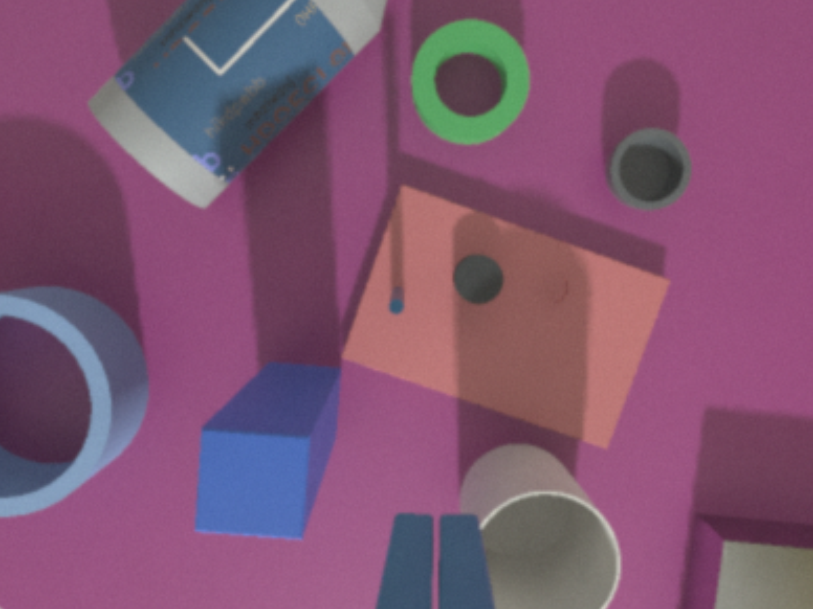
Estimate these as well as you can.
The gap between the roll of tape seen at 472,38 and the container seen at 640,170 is 4.5 cm.
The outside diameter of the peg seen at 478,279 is 2.2 cm.
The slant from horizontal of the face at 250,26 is 4 degrees.
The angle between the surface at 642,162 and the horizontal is 0 degrees.
